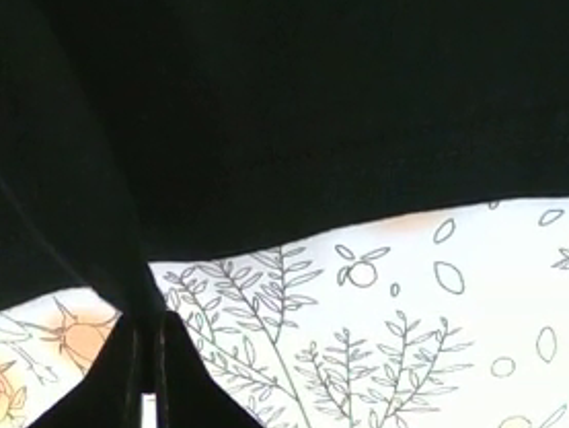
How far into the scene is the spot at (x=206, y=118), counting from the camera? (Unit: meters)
About 0.158 meters from the camera.
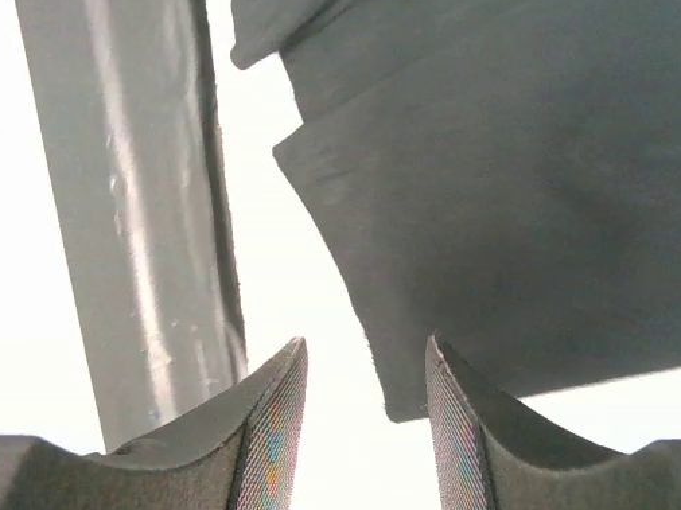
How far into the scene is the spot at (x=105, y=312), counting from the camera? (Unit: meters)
About 0.304 meters from the camera.
